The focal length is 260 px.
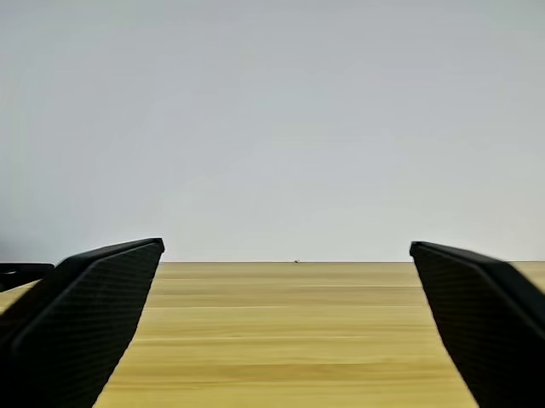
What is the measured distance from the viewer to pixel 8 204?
2.702 ft

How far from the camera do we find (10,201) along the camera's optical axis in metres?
0.822

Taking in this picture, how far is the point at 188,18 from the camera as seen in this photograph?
73.7cm

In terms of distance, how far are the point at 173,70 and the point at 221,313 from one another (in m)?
0.706

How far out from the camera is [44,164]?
0.804 meters

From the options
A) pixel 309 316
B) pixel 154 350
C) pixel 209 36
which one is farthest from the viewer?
pixel 209 36

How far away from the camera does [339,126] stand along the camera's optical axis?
2.636 feet

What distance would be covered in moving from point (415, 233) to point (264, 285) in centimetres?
55.9

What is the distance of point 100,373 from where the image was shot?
0.064 meters

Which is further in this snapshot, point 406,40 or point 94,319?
point 406,40

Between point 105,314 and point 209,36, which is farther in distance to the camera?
point 209,36

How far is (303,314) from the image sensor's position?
1.731ft

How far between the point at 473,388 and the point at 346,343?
1.314 ft

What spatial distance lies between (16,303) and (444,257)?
100 mm

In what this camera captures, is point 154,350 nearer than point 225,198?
Yes

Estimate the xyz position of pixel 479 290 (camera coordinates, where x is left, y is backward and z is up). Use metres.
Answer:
(-0.046, -0.059, -0.016)

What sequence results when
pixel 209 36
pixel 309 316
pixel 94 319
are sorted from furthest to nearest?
1. pixel 209 36
2. pixel 309 316
3. pixel 94 319

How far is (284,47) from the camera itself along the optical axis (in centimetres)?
75.8

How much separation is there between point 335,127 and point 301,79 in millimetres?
176

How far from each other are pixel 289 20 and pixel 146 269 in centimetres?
88.8

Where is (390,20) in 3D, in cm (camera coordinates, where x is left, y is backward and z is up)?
(-32.7, -74.2, 57.6)

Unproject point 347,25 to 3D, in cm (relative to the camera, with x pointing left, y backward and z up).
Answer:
(-20.3, -74.6, 56.3)

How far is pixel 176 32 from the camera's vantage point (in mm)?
744
